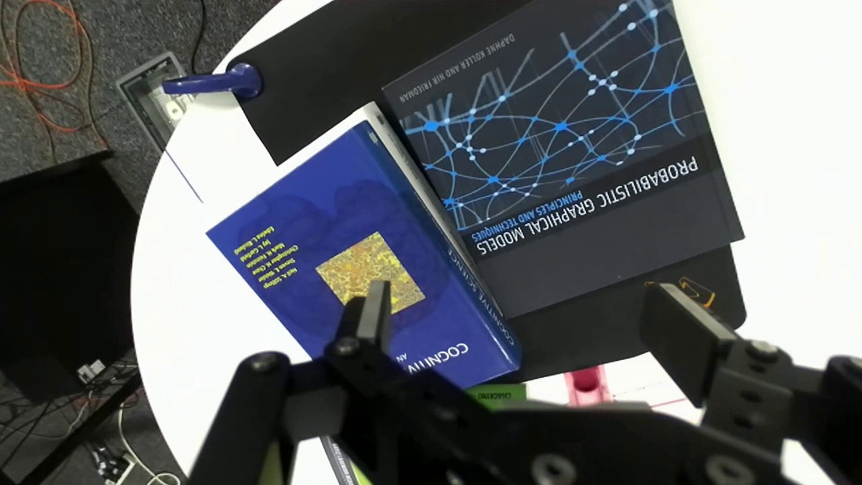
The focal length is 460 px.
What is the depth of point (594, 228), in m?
0.385
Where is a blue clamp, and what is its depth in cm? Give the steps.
Position in the image: (240, 81)
Endpoints: (182, 77), (261, 81)
Span in pixels = sqrt((261 - 182)**2 + (81 - 77)**2) = 79 px
Physical span ~ 7.2 cm
Depth = focal length * physical span / span in pixels = 460 * 7.2 / 79 = 41.9 cm
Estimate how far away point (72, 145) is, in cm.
136.8
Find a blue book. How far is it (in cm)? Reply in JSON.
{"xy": [342, 228], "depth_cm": 39.6}
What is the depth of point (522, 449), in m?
0.074
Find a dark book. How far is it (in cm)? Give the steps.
Position in the image: (552, 116)
Endpoints: (435, 189), (700, 99)
Span in pixels = sqrt((700 - 435)**2 + (189 - 99)**2) = 280 px
Physical span ~ 20.8 cm
Depth = focal length * physical span / span in pixels = 460 * 20.8 / 280 = 34.2 cm
